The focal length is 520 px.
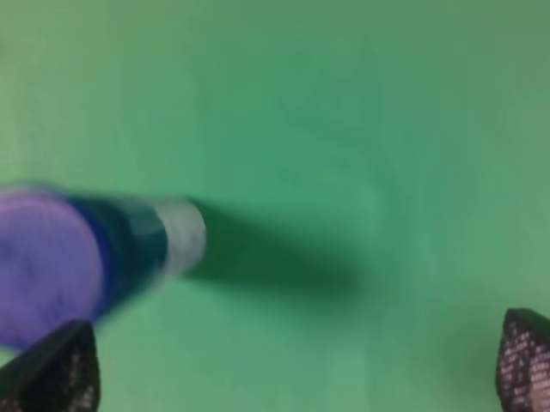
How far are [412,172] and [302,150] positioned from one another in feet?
0.236

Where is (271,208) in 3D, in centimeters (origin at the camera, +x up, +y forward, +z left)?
(-0.1, 34.0, 0.4)

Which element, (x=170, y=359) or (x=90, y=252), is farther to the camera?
(x=170, y=359)

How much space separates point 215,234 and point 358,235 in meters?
0.093

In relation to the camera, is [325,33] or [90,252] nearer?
[90,252]

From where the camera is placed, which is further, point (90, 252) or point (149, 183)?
point (149, 183)

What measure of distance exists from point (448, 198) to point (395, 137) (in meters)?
0.052

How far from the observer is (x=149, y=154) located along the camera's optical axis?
1.125ft

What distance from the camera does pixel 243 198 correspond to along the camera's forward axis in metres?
0.341

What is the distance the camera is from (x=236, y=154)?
1.118 ft

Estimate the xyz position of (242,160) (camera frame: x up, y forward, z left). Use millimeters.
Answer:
(31, 341, 22)

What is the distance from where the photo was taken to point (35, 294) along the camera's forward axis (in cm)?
17.9

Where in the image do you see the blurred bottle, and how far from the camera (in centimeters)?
(86, 253), 17.8 centimeters

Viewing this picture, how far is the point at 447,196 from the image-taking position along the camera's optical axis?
33.7 centimetres

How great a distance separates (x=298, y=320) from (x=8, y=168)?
21.5 centimetres

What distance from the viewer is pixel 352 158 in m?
0.339

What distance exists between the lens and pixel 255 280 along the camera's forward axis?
341 millimetres

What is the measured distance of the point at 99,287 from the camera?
0.585 ft
